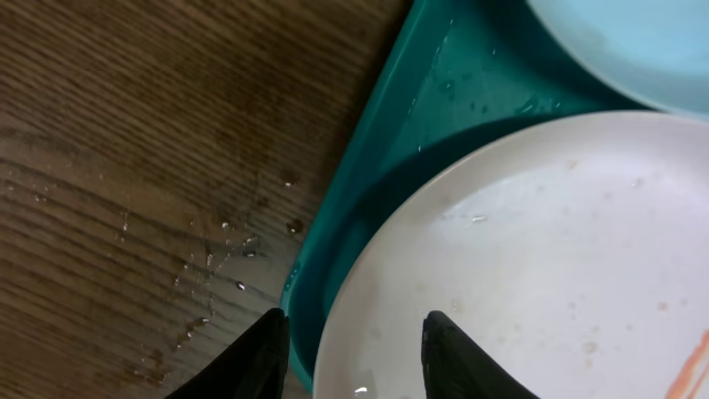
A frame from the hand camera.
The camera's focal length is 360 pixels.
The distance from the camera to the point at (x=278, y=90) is 128mm.
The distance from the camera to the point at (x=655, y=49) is 117mm.
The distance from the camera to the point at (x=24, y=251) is 145mm.
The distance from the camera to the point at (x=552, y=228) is 125mm.
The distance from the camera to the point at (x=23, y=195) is 140mm.
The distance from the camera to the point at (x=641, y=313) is 132mm.
